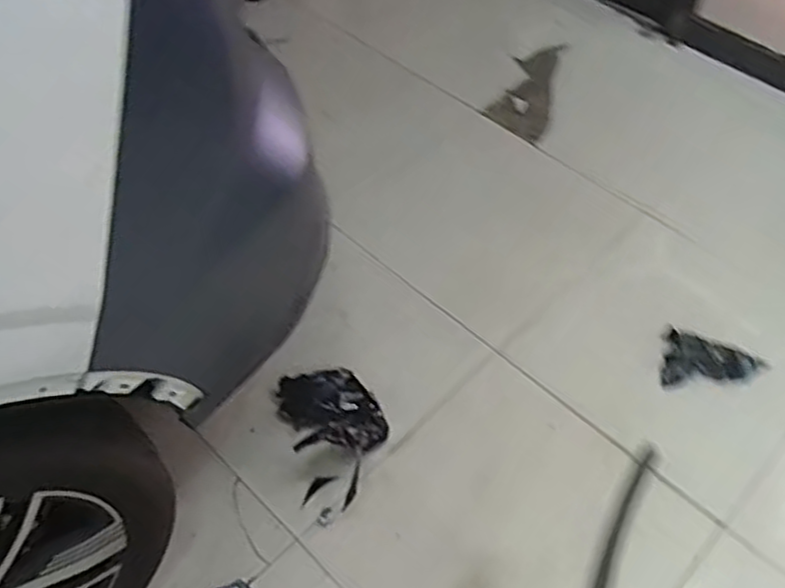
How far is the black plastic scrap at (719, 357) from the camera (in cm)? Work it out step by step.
Edge pixels: (662, 336), (766, 367)
True size ≈ 24.7 cm
Apparent size = √((766 − 662)² + (367 − 336)²) = 109 px
Focal length ≈ 720 px
Depth = focal length × true size / apparent size = 720 × 24.7 / 109 = 163.2 cm
